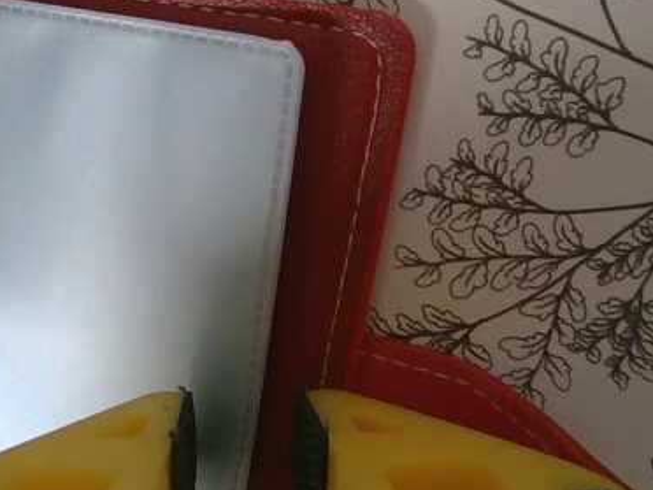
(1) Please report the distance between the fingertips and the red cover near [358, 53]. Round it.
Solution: 5 cm
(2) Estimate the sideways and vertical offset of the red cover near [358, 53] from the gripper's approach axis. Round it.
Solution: right by 1 cm and up by 5 cm
